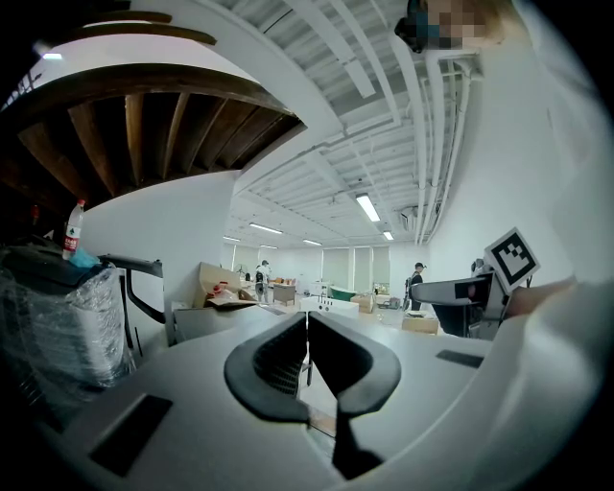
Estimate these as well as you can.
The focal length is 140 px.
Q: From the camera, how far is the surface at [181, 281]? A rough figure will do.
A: Around 1.3 metres.
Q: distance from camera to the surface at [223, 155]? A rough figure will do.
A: Around 1.4 metres.
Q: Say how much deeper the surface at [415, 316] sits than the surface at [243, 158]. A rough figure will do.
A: Around 0.3 metres.
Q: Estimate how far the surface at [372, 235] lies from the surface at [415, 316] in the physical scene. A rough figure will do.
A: Around 3.2 metres.
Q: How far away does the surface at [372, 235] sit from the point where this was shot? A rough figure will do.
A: Around 4.8 metres.
